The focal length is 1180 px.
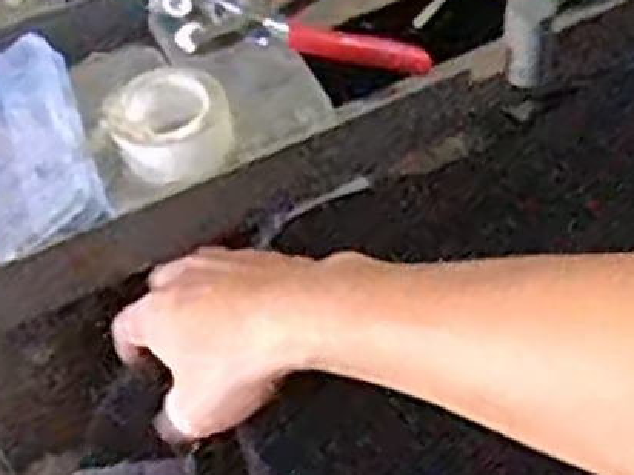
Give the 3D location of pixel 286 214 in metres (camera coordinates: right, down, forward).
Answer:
(-0.016, -0.013, 0.650)

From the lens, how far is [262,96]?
0.65m

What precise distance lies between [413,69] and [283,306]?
21.9 centimetres

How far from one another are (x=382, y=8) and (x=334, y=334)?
0.35m

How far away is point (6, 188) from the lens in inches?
24.48

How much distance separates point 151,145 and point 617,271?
0.881 feet

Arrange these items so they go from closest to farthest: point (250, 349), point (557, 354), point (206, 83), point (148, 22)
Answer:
point (557, 354) → point (250, 349) → point (206, 83) → point (148, 22)

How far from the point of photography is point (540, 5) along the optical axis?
610 millimetres

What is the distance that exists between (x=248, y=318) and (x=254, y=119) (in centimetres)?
17.3

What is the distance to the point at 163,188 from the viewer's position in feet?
1.97

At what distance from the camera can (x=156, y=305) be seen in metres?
0.55

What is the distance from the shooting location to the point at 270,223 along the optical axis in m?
0.65

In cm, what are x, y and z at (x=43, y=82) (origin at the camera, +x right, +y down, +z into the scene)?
(-14.6, -8.4, 63.8)

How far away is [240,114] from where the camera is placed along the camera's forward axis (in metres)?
0.64

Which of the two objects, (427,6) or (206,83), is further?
(427,6)

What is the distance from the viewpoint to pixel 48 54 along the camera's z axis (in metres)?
0.65

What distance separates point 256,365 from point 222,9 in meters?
0.25

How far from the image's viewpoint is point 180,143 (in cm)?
58.9

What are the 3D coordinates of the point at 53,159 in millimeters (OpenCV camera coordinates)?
(-136, -41, 614)

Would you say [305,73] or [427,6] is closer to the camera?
[305,73]

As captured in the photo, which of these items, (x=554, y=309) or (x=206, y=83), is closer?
(x=554, y=309)

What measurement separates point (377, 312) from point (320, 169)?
0.20 metres

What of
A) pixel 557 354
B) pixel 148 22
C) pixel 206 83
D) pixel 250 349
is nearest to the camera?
pixel 557 354
